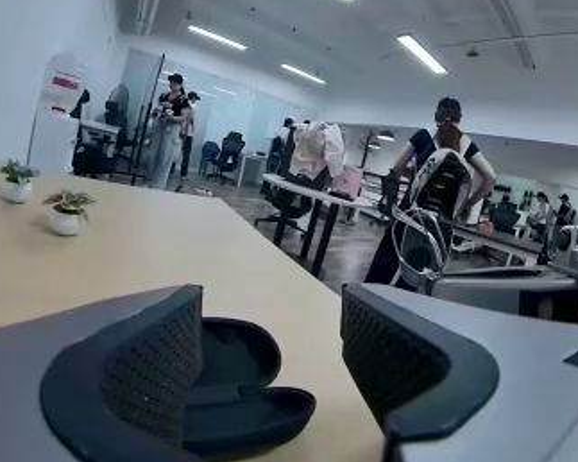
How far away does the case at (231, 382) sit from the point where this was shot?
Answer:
25.6 cm
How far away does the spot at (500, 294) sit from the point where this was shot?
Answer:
16.1 cm
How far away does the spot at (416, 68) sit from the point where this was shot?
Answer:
457.1 cm
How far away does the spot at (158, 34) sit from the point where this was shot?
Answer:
389.3 cm
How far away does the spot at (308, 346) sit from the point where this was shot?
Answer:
37.1 cm
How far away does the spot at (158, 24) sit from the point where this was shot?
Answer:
380.7 cm
